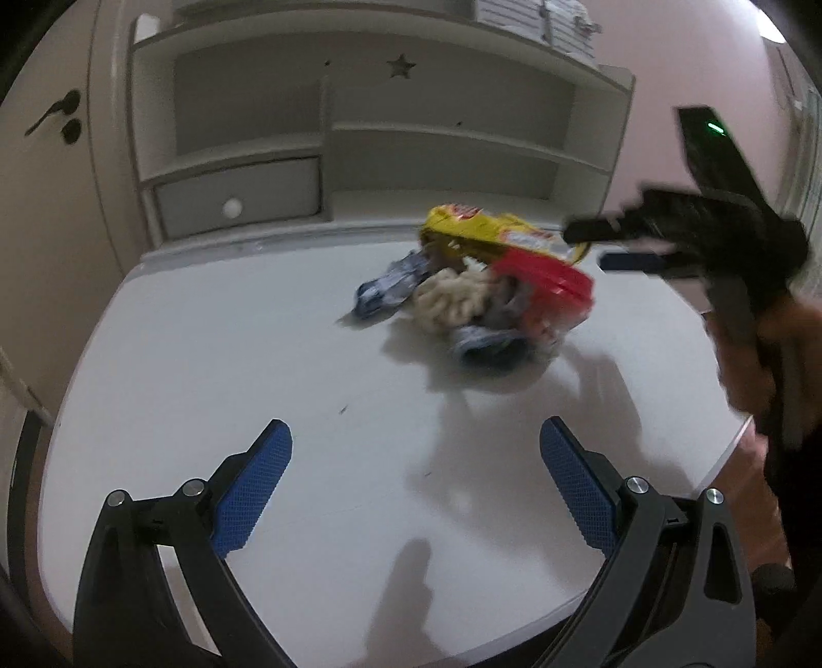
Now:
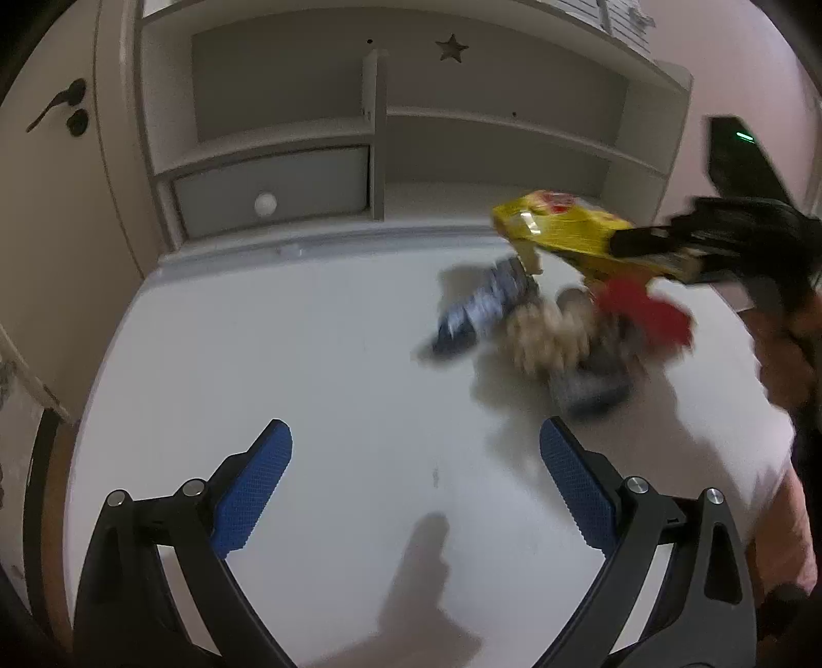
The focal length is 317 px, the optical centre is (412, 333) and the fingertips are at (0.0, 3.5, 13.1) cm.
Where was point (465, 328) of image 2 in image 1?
[377, 295]
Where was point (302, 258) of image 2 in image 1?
[261, 253]
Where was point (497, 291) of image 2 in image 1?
[408, 266]
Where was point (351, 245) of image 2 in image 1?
[303, 242]
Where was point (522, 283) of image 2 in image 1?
[432, 262]
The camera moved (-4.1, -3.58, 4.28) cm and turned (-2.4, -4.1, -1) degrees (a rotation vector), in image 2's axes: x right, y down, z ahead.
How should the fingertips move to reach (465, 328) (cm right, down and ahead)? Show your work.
Same point in image 1: (377, 295)
Lens distortion: small
With the camera's turn undone = (377, 295) rotated by (2.4, 4.1, 1) degrees = (400, 281)
Parallax in x = 400 - 465 = -65 px
Pixels from centre = 400 - 412 = -12 px
Depth = (focal length * move right - pixels from centre * move ahead) / parallax = (317 * (-4.1) - (-12) * 4.28) / (-65) = (-1299.7 - (-51.36)) / (-65) = -1248.34 / (-65) = 19.2 cm
Right of the camera = (x - centre x) * depth / focal length = (465 - 412) * 19.2 / 317 = 3.2 cm
Down from the camera = (y - centre y) * depth / focal length = (328 - 333) * 19.2 / 317 = -0.3 cm
Offset = (right, down, depth) - fingertips = (3.2, -0.3, 19.2) - (0.0, 3.5, 13.1) = (3.2, -3.8, 6.1) cm
Between the fingers? no
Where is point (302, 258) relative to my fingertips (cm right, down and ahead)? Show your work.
Same point in image 1: (261, 253)
Lens distortion: too large to triangulate
Depth by eye ~ 28.7 cm
Right of the camera ~ -10.6 cm
Down from the camera ~ -7.3 cm
Offset = (right, down, depth) - fingertips = (-10.6, -7.3, 28.7) - (0.0, 3.5, 13.1) = (-10.6, -10.8, 15.6) cm
Between the fingers? no
